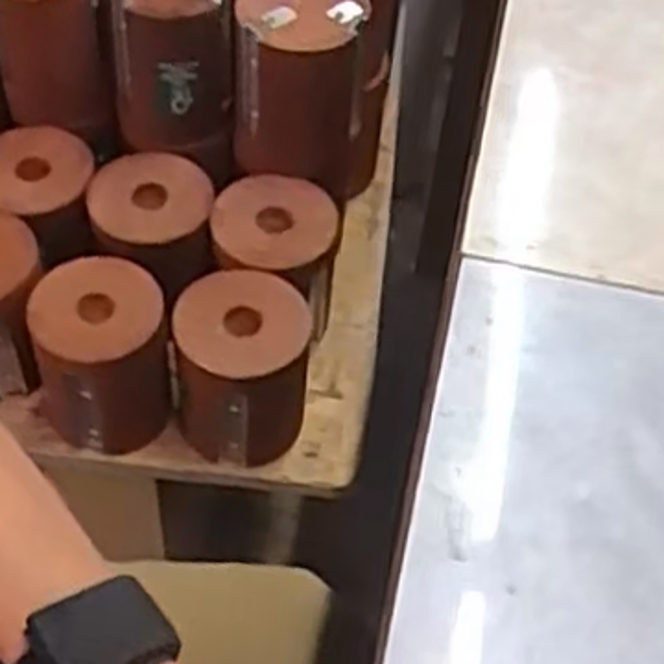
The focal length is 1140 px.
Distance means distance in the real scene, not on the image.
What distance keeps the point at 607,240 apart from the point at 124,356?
0.957ft

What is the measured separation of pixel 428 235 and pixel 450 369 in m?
0.925

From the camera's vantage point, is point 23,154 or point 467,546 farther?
point 23,154

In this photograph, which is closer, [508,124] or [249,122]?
[508,124]

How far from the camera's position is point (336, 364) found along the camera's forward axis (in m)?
0.790

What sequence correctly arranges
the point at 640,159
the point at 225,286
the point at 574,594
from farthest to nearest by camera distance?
the point at 225,286, the point at 640,159, the point at 574,594

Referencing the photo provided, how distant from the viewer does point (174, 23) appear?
2.242ft

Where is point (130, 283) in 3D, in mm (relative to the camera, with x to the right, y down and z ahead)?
(-119, -29, 664)

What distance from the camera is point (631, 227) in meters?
0.502

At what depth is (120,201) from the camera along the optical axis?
71.2 centimetres

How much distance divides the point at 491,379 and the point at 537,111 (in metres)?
0.163

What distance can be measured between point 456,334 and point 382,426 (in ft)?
2.744

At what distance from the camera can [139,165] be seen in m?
0.729

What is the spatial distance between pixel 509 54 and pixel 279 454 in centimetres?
27.5

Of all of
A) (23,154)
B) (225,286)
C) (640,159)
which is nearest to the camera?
(640,159)

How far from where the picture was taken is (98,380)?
0.657 metres

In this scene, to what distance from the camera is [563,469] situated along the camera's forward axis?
41.8 centimetres

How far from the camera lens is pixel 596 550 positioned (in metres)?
0.399

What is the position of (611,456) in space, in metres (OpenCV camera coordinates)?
(0.101, 0.046, 0.424)

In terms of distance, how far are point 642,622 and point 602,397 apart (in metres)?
0.090

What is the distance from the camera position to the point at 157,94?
72.9 centimetres

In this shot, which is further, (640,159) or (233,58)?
(233,58)

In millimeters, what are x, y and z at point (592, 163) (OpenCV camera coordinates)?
(115, -74, 520)
